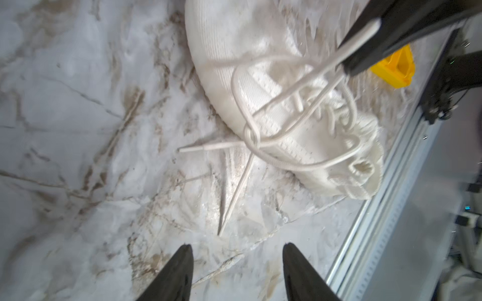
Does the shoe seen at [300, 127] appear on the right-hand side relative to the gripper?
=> yes
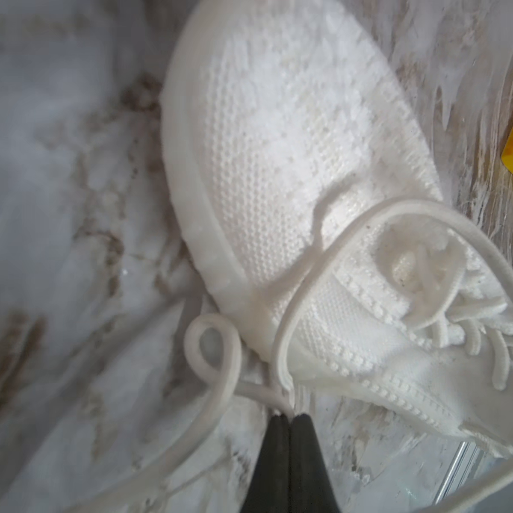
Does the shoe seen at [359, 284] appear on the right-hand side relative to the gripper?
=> yes
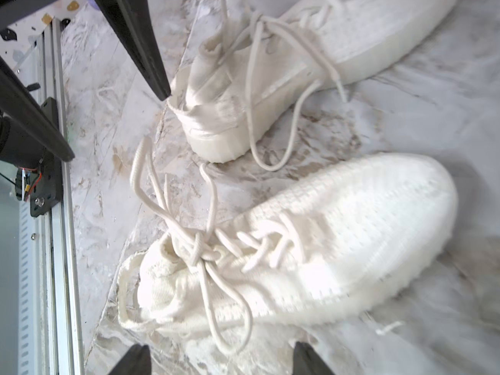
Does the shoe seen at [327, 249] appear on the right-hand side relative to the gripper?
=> yes
